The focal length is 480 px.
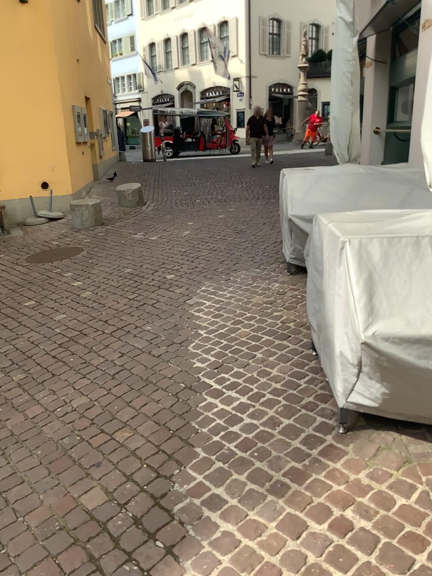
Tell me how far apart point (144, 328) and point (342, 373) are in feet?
6.26

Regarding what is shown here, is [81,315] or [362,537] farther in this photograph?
[81,315]

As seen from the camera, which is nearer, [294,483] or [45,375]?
[294,483]

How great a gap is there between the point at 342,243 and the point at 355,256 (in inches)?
4.2

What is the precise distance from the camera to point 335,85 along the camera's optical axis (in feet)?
15.5

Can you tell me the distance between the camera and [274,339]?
3.30m

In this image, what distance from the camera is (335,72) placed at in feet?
15.4

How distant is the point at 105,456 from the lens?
7.55 ft

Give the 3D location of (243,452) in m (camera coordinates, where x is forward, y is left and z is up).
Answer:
(2.21, -0.13, -0.79)

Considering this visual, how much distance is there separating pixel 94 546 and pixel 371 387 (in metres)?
1.30

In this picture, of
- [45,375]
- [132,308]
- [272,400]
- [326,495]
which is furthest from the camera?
[132,308]

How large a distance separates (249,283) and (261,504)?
8.72 feet

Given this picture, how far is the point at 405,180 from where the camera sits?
14.1ft

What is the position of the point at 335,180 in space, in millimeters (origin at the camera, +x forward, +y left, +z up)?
(4438, -1122, 949)

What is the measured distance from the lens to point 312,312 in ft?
8.96

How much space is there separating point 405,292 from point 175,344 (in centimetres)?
185

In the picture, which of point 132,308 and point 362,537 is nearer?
point 362,537

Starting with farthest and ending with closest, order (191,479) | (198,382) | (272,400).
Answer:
(198,382) > (272,400) > (191,479)

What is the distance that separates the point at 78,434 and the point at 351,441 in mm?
1383

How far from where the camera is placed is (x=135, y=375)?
3035 millimetres

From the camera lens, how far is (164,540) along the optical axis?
70.9 inches

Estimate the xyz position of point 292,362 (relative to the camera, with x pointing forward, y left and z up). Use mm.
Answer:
(2975, -484, -504)

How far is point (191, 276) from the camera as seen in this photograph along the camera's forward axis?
15.7 ft
